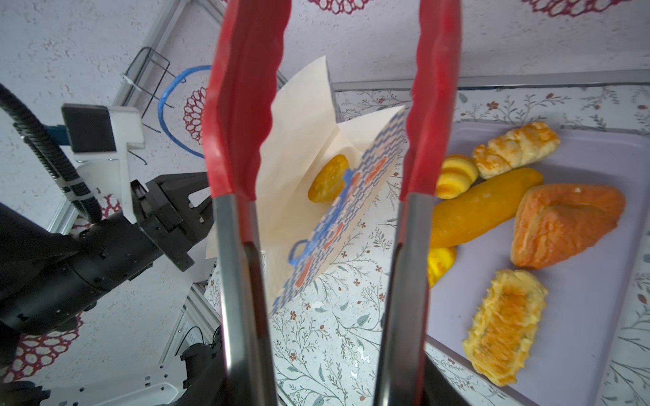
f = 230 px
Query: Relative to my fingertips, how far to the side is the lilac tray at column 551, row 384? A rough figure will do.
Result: 30 centimetres right.
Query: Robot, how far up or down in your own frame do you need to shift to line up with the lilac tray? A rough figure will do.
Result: You need 25 centimetres down.
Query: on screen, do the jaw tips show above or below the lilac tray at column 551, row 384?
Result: The jaw tips appear above the lilac tray at column 551, row 384 in the photo.
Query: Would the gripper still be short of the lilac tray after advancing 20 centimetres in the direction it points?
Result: no
